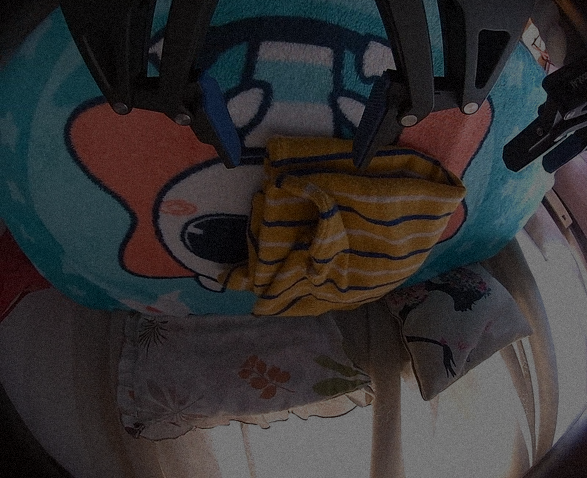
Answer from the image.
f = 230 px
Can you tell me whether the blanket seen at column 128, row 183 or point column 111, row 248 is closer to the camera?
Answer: blanket seen at column 128, row 183
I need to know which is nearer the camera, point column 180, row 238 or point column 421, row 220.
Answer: point column 421, row 220
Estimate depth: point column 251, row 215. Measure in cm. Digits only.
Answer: 20.3
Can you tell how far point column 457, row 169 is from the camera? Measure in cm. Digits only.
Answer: 21.8
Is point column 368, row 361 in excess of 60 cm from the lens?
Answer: no
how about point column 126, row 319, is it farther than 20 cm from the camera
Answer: yes
